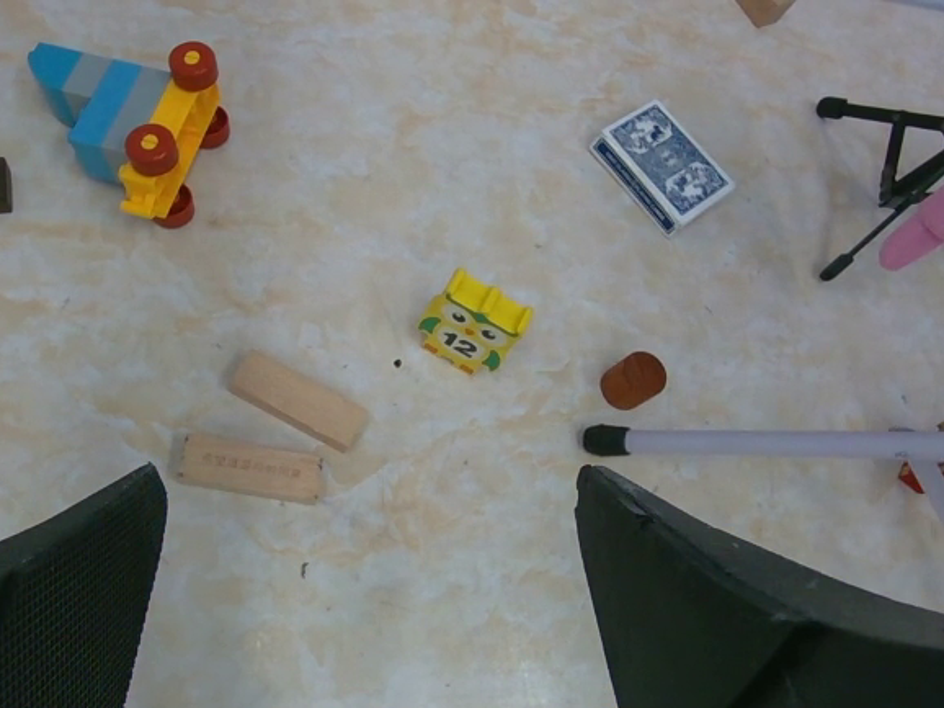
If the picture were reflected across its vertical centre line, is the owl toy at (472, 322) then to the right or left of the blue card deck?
right
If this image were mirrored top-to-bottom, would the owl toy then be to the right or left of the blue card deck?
left
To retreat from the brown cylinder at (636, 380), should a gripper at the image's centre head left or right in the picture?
left
